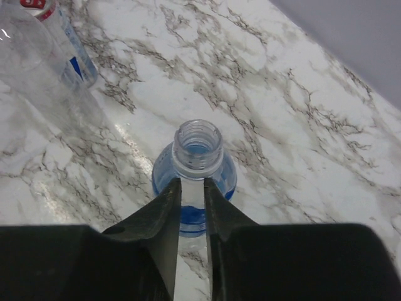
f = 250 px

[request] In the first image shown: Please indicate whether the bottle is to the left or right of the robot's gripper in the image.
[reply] Left.
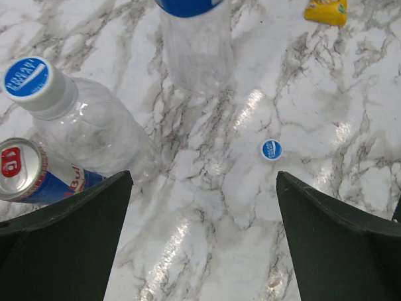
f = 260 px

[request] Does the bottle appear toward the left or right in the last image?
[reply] Left.
